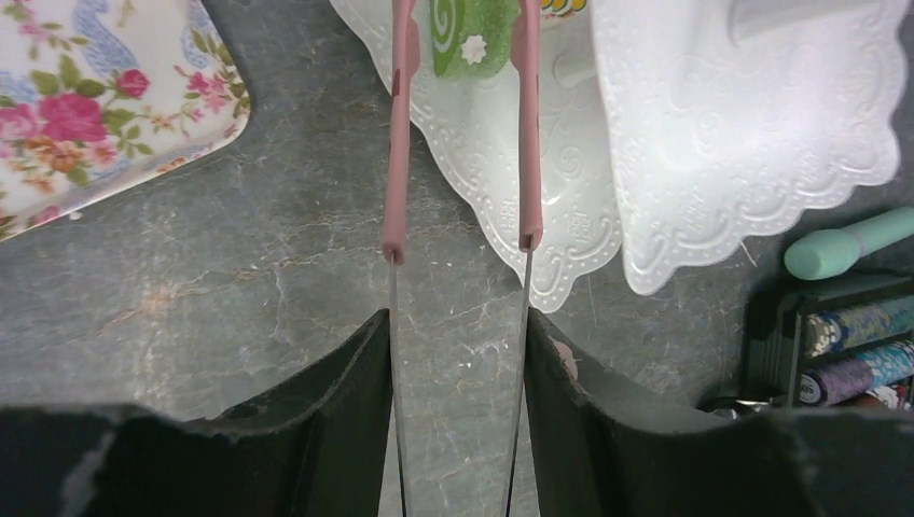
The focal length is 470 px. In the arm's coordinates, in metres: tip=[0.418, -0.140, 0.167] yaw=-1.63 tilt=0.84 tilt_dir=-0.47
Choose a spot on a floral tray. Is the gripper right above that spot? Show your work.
Floral tray: at (125, 101)
Spot straight below the gripper: (360, 261)
Gap right in the image ≈ -0.112 m
Gap up in the image ≈ 0.086 m
Image right, in the arm's axes = (cos(yaw), sin(yaw)) = (cos(-1.63), sin(-1.63)) = (-0.059, -0.998)
Image up, in the arm's axes = (-sin(yaw), cos(yaw)) = (0.998, -0.059)
Move = gap right · image right + gap up · image up = -0.112 · (-0.059, -0.998) + 0.086 · (0.998, -0.059) = (0.092, 0.107) m
New position = tip + move = (0.418, -0.140) + (0.092, 0.107) = (0.510, -0.033) m
Distance to move = √(0.092² + 0.107²) = 0.141 m
Lined up (within 0.02 m)? 0.141 ≥ 0.02, so no
